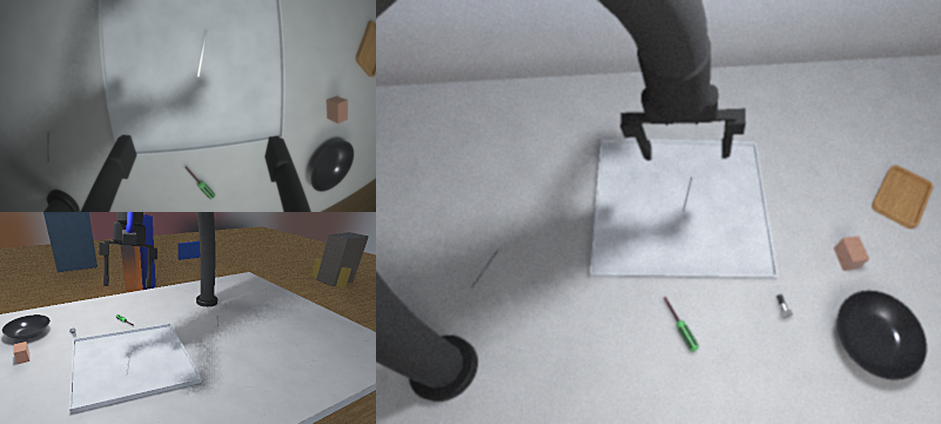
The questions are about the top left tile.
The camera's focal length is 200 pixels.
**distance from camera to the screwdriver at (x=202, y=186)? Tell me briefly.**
The range from the camera to the screwdriver at (x=202, y=186) is 37.1 centimetres.

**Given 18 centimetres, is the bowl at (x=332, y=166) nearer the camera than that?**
nope

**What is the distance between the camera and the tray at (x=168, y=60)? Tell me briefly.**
From the lens, the tray at (x=168, y=60) is about 32.2 centimetres away.

